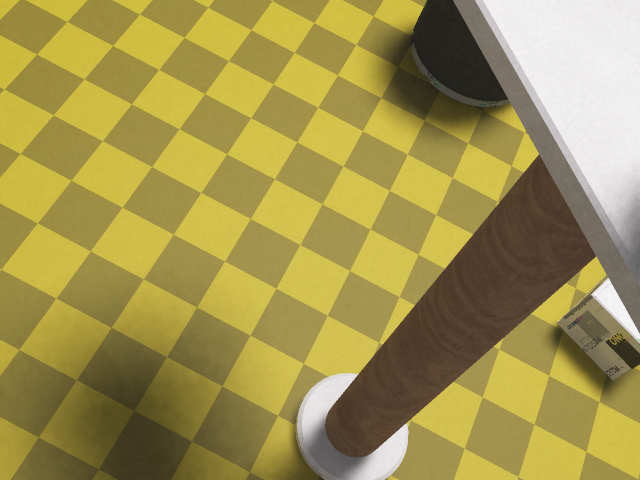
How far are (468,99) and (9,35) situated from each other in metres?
0.281

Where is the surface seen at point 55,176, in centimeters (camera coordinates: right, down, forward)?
(-14.2, -3.4, 44.1)

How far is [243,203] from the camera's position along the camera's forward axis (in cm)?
46.1

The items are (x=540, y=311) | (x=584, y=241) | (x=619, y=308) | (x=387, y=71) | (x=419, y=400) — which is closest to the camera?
(x=584, y=241)

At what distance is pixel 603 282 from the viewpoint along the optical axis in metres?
0.447

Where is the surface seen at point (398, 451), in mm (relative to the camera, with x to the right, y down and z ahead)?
(39, 104, 404)

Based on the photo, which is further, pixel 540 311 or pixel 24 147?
pixel 540 311

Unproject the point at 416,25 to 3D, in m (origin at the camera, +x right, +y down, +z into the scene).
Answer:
(0.063, -0.140, 0.537)

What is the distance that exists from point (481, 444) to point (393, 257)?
113 millimetres

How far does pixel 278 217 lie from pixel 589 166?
1.026 feet

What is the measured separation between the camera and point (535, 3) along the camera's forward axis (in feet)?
0.581

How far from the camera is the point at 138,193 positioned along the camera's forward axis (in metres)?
0.448

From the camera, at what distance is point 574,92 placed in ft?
0.548

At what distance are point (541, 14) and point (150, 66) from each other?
353 mm

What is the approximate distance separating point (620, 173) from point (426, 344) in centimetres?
13.8

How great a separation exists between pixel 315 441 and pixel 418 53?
263mm

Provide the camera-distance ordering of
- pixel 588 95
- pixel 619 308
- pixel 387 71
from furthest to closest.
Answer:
pixel 387 71 > pixel 619 308 > pixel 588 95

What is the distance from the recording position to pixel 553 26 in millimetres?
175

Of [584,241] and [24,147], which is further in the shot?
[24,147]

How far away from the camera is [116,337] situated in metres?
0.406

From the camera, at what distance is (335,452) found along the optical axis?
397 mm

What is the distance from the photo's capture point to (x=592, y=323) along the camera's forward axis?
1.475ft
